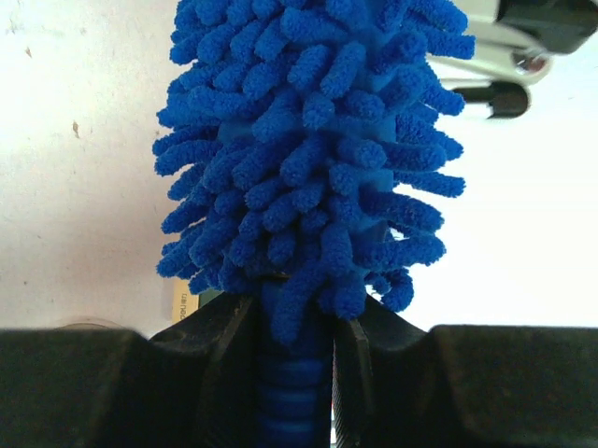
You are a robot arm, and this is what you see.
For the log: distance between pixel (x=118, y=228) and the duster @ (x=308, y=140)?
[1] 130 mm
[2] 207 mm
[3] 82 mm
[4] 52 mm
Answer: 2
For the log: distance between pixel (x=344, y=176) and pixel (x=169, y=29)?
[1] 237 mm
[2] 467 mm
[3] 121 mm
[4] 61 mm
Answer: 1
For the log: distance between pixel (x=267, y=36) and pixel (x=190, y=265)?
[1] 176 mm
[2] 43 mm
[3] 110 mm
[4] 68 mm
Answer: 4
